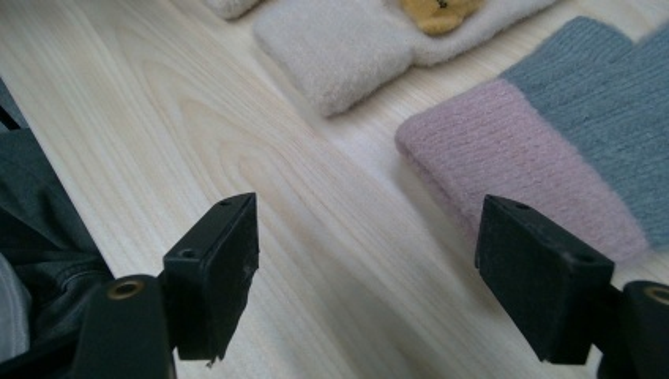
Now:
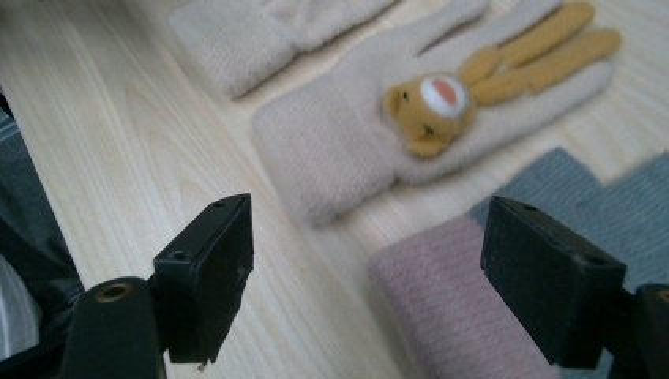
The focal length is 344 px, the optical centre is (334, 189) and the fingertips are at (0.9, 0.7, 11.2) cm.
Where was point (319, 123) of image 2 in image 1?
[325, 17]
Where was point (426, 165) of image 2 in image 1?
[444, 40]
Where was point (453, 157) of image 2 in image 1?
[472, 31]
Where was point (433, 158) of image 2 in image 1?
[450, 34]
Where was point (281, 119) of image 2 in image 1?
[285, 18]
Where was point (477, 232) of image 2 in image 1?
[508, 89]
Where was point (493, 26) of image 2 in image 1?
out of view
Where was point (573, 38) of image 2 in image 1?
out of view
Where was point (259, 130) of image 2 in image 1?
[261, 34]
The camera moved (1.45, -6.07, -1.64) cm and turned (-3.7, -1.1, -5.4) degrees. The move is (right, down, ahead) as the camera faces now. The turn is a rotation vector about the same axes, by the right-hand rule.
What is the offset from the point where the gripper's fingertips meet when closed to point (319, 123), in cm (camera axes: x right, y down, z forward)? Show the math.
Same point in image 1: (325, 17)
Lens distortion: small
Corrected for the turn = (325, 17) rotated by (3.7, 1.1, 5.4) degrees = (349, -12)
Disparity in y = -12 - 123 = -135 px
Pixels from centre = -12 - 189 = -201 px
Depth = (focal length * move down - pixels from centre * move ahead) / disparity = (344 * (-6.07) - (-201) * (-1.64)) / (-135) = (-2088.08 - 329.64) / (-135) = -2417.72 / (-135) = 17.9 cm
Right of the camera = (x - centre x) * depth / focal length = (319 - 334) * 17.9 / 344 = -0.8 cm
Down from the camera = (y - centre y) * depth / focal length = (123 - 189) * 17.9 / 344 = -3.4 cm
From the fingertips = (right, down, depth) - fingertips = (-0.8, -3.4, 17.9) - (0.9, 0.7, 11.2) = (-1.7, -4.1, 6.7) cm
Between the fingers? no
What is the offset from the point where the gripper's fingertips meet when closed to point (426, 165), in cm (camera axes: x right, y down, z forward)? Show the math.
Same point in image 1: (444, 40)
Lens distortion: small
Corrected for the turn = (444, 40) rotated by (3.7, 1.1, 5.4) degrees = (470, 24)
Disparity in y = 24 - 165 = -141 px
Pixels from centre = 24 - 189 = -165 px
Depth = (focal length * move down - pixels from centre * move ahead) / disparity = (344 * (-6.07) - (-165) * (-1.64)) / (-141) = (-2088.08 - 270.6) / (-141) = -2358.68 / (-141) = 16.7 cm
Right of the camera = (x - centre x) * depth / focal length = (426 - 334) * 16.7 / 344 = 4.5 cm
Down from the camera = (y - centre y) * depth / focal length = (165 - 189) * 16.7 / 344 = -1.2 cm
From the fingertips = (right, down, depth) - fingertips = (4.5, -1.2, 16.7) - (0.9, 0.7, 11.2) = (3.6, -1.9, 5.5) cm
Between the fingers? no
